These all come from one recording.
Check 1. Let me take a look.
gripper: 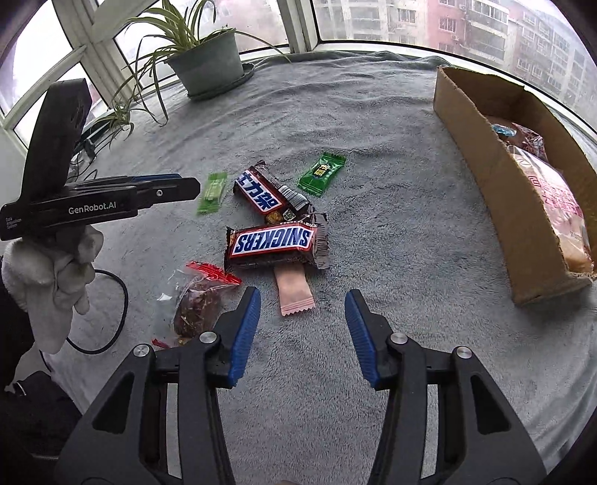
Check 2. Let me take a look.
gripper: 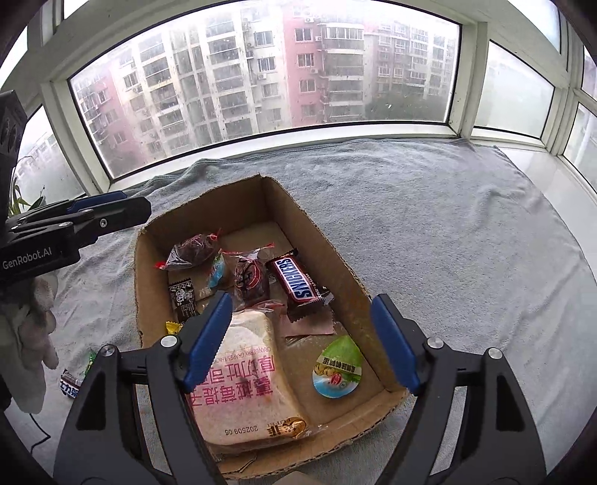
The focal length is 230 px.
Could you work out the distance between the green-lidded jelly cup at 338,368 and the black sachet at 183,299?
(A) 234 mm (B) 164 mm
B
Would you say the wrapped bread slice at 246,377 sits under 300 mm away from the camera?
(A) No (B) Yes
B
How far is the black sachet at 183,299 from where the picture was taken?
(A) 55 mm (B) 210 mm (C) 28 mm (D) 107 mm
B
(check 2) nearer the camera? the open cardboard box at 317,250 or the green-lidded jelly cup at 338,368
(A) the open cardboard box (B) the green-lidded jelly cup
B
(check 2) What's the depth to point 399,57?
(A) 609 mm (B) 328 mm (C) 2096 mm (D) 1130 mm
B
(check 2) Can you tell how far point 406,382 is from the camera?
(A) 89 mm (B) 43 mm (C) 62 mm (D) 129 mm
C
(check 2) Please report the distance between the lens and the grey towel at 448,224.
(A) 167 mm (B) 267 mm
B
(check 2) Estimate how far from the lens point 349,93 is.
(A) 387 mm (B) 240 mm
A
